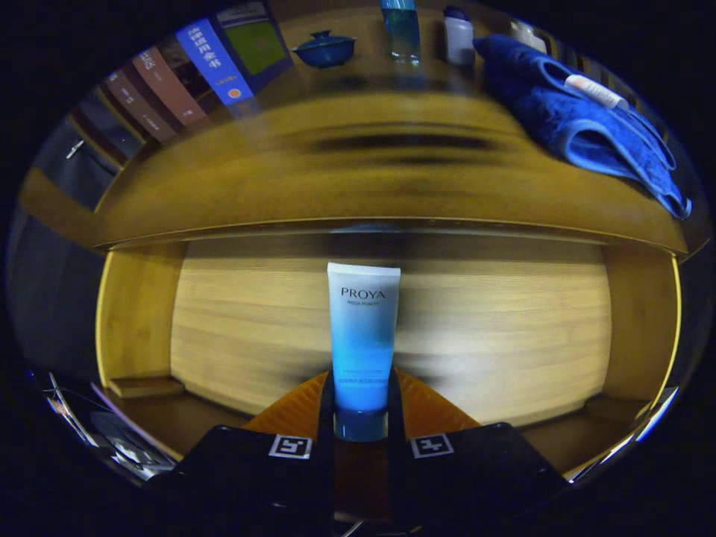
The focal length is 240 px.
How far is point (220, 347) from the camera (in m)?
0.20
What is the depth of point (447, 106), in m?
0.11
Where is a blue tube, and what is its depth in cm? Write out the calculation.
Position in the image: (362, 343)
Opposite edges: (331, 351), (393, 355)
Span in pixels = sqrt((393 - 331)^2 + (355 - 351)^2) = 62 px
Real span ≈ 2.9 cm
Depth = focal length * real span / span in pixels = 240 * 2.9 / 62 = 11.2 cm
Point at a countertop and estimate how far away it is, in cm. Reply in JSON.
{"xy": [343, 179], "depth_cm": 10.0}
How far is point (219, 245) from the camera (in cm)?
23.6
